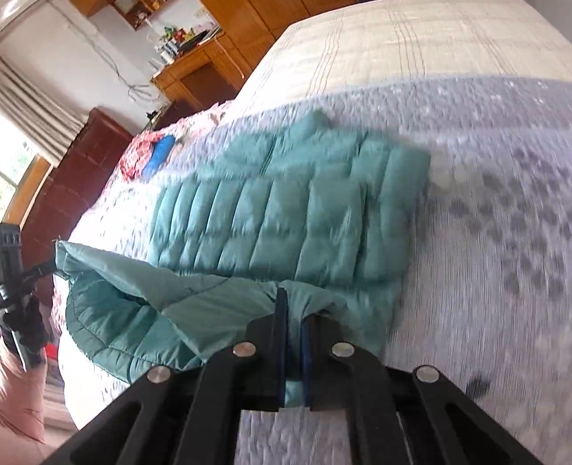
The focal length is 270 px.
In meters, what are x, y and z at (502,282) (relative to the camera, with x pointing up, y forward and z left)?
(-0.049, 0.203, -0.212)

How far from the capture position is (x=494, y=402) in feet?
0.51

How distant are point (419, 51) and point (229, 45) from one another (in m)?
1.98

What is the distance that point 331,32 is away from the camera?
2.153 ft

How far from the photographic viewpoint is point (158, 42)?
2.23 meters

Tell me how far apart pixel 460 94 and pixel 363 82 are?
0.636 feet

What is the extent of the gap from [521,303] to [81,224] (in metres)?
2.23

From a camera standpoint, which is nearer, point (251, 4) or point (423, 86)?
point (423, 86)

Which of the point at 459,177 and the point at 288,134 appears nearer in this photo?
the point at 459,177

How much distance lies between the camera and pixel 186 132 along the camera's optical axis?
1.54m

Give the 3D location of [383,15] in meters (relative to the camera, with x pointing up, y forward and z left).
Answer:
(0.647, 0.586, -0.287)

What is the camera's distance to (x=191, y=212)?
39.7 cm

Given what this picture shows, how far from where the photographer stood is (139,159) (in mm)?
1299

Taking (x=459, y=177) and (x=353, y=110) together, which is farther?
(x=353, y=110)

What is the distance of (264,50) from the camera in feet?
6.03

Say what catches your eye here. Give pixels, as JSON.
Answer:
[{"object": "pink sleeve", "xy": [21, 389]}]

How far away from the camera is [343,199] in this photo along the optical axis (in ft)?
0.93

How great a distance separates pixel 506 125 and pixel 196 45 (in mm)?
2580
